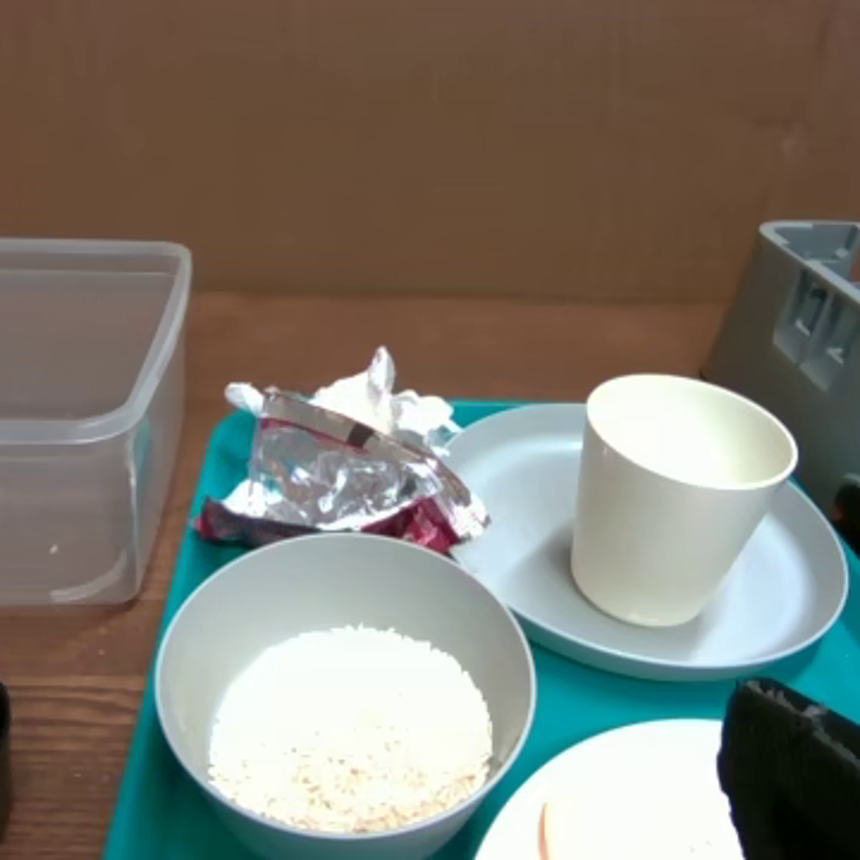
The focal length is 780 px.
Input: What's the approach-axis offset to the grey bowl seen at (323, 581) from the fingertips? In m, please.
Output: Something like 0.175 meters.
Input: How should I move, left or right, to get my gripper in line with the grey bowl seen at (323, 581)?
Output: Should be left.
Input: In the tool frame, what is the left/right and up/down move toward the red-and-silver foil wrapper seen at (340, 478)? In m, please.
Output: It's 0.007 meters to the left and 0.098 meters down.
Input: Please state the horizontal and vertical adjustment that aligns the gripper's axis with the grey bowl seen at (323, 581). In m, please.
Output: In gripper coordinates, pointing the fingers straight at the grey bowl seen at (323, 581) calls for a shift of 0.012 meters to the left and 0.113 meters down.
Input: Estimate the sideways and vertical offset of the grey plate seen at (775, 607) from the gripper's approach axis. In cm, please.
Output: The in-plane displacement from the gripper axis to the grey plate seen at (775, 607) amounts to 18.2 centimeters to the right and 14.4 centimeters down.
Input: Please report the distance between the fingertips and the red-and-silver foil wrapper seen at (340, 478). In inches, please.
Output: I'd put it at 9.8 inches.
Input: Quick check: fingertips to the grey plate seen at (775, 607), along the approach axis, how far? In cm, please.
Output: 19.7 centimeters ahead.
